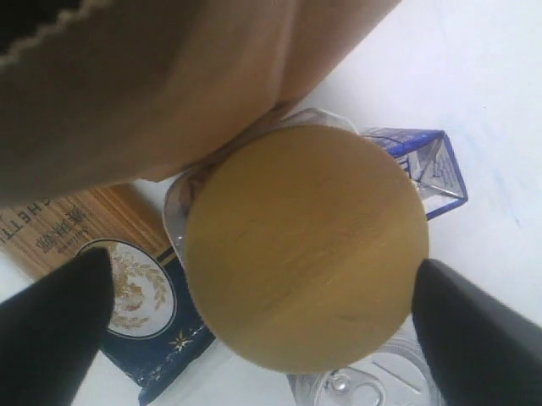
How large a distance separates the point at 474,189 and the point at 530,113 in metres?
0.077

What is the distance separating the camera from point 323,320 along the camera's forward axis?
0.483 ft

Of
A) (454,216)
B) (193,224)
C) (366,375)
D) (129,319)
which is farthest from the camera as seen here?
(454,216)

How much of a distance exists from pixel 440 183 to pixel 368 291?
9.3 centimetres

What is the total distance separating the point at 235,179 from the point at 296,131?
0.027m

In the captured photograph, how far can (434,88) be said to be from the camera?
0.328 metres

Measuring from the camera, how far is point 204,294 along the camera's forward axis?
0.143 metres

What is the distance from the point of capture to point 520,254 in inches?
12.94

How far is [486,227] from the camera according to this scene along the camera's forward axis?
0.327 metres

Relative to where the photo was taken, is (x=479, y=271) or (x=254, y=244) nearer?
(x=254, y=244)

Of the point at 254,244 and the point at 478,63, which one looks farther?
the point at 478,63

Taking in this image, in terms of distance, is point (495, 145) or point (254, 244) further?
point (495, 145)

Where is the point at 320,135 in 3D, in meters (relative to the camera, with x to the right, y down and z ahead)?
(0.018, -0.017, 0.146)

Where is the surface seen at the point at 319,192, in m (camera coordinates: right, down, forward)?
(0.018, 0.003, 0.146)

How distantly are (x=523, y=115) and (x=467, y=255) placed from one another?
0.121 meters

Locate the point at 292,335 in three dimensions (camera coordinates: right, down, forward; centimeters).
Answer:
(0.8, 5.3, 14.6)

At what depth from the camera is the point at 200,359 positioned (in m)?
0.299

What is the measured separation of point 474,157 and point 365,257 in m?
0.225

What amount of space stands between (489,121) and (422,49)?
0.077 meters

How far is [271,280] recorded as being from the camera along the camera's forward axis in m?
0.145

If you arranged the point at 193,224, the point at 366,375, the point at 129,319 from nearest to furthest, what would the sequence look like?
the point at 193,224, the point at 366,375, the point at 129,319

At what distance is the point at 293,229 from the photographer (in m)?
0.145

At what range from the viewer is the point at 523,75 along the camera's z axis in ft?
1.102
